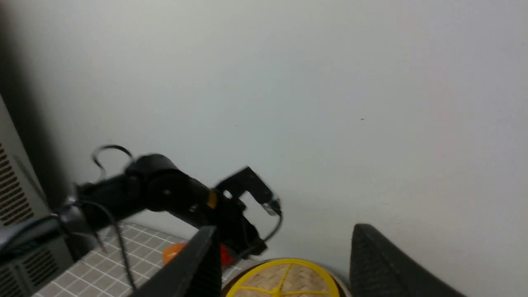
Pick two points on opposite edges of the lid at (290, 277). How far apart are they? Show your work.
True size ~ 21.2 cm
Edges: (236, 277), (334, 277)
Apparent size = 334 - 236 = 98 px
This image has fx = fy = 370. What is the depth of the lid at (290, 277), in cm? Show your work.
Distance = focal length * true size / apparent size = 370 * 21.2 / 98 = 80.0 cm
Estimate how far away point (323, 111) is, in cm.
64.2
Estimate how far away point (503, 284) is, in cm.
63.5
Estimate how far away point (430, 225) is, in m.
0.650
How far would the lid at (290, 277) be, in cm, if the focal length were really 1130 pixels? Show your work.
Distance = focal length * true size / apparent size = 1130 * 21.2 / 98 = 244.4 cm
